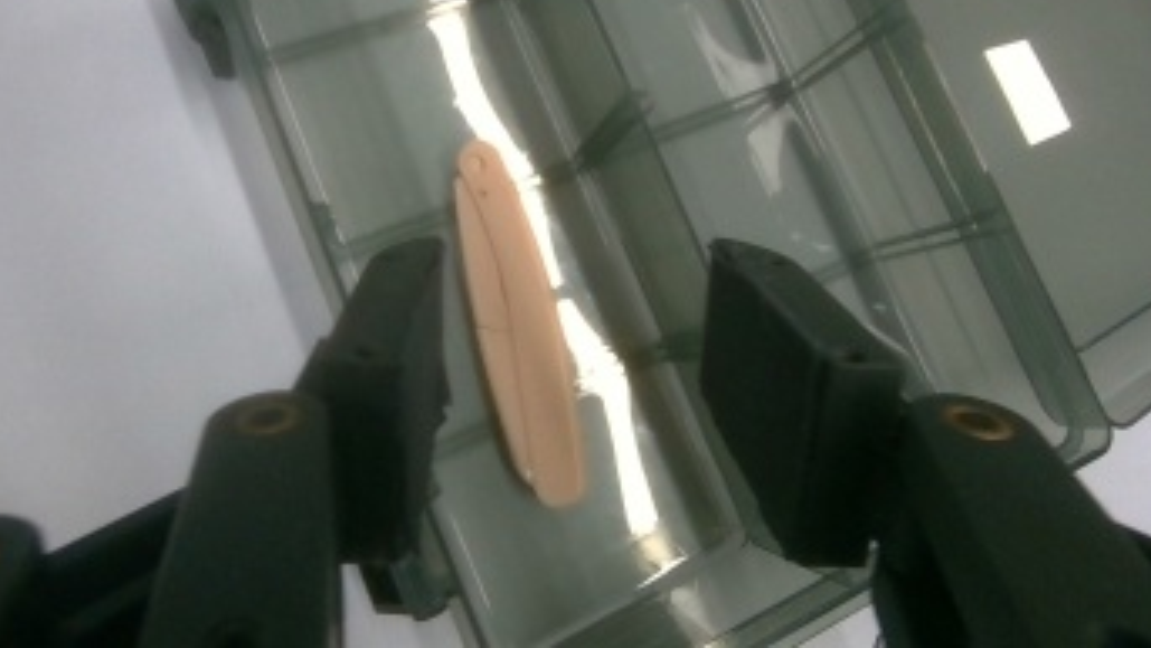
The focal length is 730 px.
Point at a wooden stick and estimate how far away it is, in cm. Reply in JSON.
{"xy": [518, 317], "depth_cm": 15.7}
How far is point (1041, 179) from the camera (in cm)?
19.7
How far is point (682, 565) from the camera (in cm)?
16.4
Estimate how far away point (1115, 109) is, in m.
0.204
